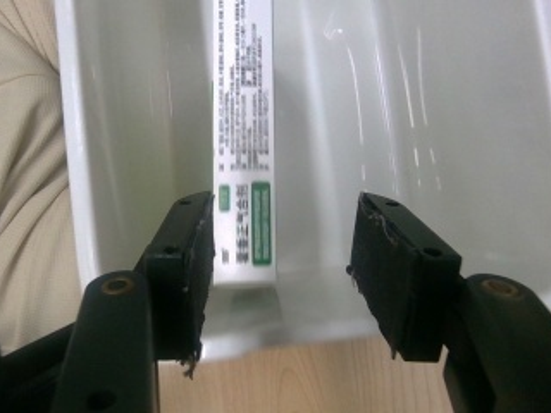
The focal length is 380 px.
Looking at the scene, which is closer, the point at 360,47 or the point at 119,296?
the point at 119,296

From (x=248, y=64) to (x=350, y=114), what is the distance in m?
0.138

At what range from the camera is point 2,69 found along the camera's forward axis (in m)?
0.287

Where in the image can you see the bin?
[477,155]

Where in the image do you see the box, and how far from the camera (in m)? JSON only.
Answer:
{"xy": [245, 129], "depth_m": 0.144}

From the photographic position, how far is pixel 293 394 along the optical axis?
0.253m

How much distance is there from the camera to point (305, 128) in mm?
265

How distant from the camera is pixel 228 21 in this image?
0.479 ft

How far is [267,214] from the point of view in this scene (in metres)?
0.142

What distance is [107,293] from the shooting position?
0.214ft

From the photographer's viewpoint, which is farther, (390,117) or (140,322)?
(390,117)

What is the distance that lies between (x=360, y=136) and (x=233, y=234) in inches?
6.27

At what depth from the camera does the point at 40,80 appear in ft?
0.962

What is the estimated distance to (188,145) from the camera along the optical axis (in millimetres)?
260

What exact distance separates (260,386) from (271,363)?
16 mm

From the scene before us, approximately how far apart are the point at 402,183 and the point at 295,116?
8.8 cm

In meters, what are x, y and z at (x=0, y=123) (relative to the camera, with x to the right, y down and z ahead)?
(-0.219, -0.067, 0.281)

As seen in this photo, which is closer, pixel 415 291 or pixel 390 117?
pixel 415 291

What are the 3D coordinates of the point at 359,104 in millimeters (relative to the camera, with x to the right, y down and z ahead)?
(58, -72, 269)
